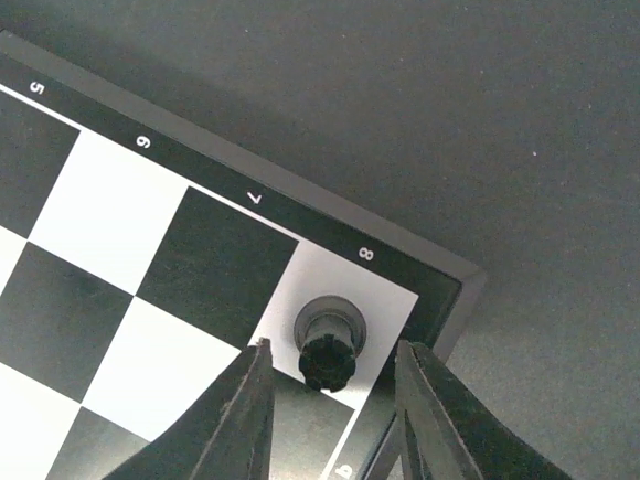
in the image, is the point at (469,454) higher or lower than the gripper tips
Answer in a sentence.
In the image, the point at (469,454) appears lower than the gripper tips.
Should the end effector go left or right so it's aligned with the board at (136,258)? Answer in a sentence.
To line up with the board at (136,258), the gripper must shift left.
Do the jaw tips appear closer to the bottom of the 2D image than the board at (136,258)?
Yes.
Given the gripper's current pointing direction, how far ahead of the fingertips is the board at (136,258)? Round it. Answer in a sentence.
Looking down the gripper's axis, the fingertips are behind the board at (136,258) by 2cm.
